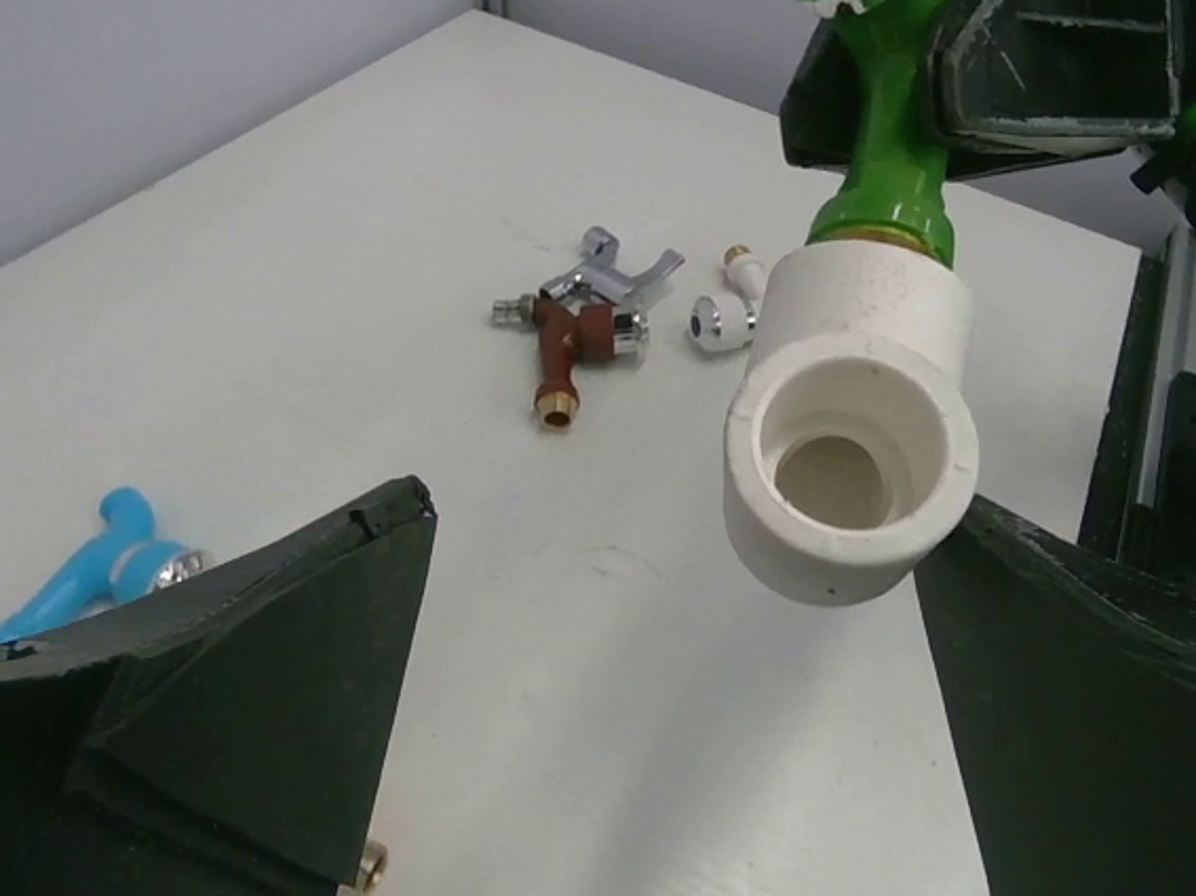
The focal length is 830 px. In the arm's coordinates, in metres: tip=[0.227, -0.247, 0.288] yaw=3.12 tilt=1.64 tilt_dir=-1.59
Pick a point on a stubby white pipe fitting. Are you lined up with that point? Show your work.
Stubby white pipe fitting: at (851, 431)
Spot straight below the gripper: (606, 884)
Error right in the image ≈ 0.026 m
Error up in the image ≈ -0.004 m
Image right, in the arm's axes = (cos(yaw), sin(yaw)) = (cos(3.12), sin(3.12)) = (-1.000, 0.022)
Image up, in the arm's axes = (-sin(yaw), cos(yaw)) = (-0.022, -1.000)
Move = error right × image right + error up × image up = 0.026 × (-1.000, 0.022) + (-0.004) × (-0.022, -1.000) = (-0.026, 0.005) m
Target = tip + move = (0.227, -0.247) + (-0.026, 0.005) = (0.201, -0.242) m
Distance to move = √((-0.026)² + 0.005²) = 0.026 m
Lined up (within 0.02 m)? 0.026 ≥ 0.02, so no
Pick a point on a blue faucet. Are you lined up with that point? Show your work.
Blue faucet: at (119, 563)
Spot straight below the gripper: (606, 884)
Error right in the image ≈ -0.238 m
Error up in the image ≈ 0.119 m
Image right, in the arm's axes = (cos(yaw), sin(yaw)) = (cos(3.12), sin(3.12)) = (-1.000, 0.022)
Image up, in the arm's axes = (-sin(yaw), cos(yaw)) = (-0.022, -1.000)
Move = error right × image right + error up × image up = -0.238 × (-1.000, 0.022) + 0.119 × (-0.022, -1.000) = (0.235, -0.124) m
Target = tip + move = (0.227, -0.247) + (0.235, -0.124) = (0.462, -0.371) m
Distance to move = √(0.235² + (-0.124)²) = 0.266 m
Lined up (within 0.02 m)? 0.266 ≥ 0.02, so no
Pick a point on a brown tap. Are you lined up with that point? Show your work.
Brown tap: at (593, 336)
Spot straight below the gripper: (606, 884)
Error right in the image ≈ -0.026 m
Error up in the image ≈ 0.298 m
Image right, in the arm's axes = (cos(yaw), sin(yaw)) = (cos(3.12), sin(3.12)) = (-1.000, 0.022)
Image up, in the arm's axes = (-sin(yaw), cos(yaw)) = (-0.022, -1.000)
Move = error right × image right + error up × image up = -0.026 × (-1.000, 0.022) + 0.298 × (-0.022, -1.000) = (0.019, -0.299) m
Target = tip + move = (0.227, -0.247) + (0.019, -0.299) = (0.246, -0.546) m
Distance to move = √(0.019² + (-0.299)²) = 0.300 m
Lined up (within 0.02 m)? 0.300 ≥ 0.02, so no
